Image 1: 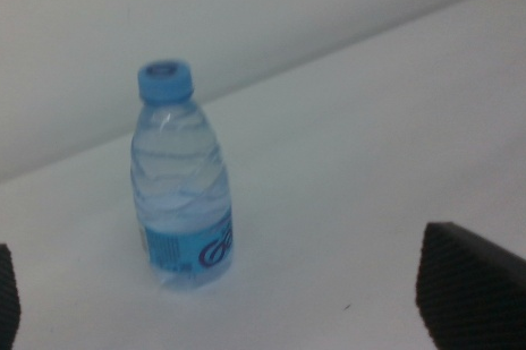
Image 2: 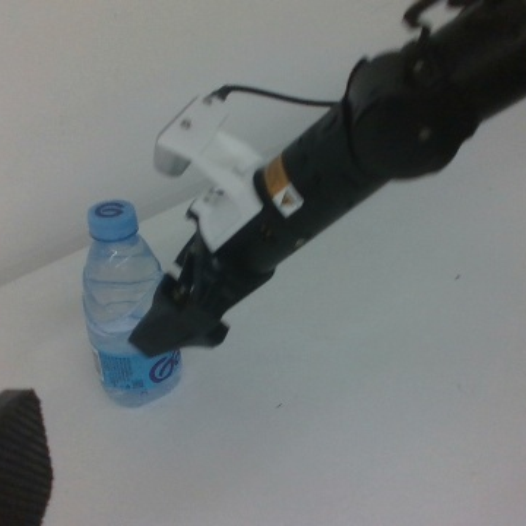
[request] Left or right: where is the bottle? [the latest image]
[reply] left
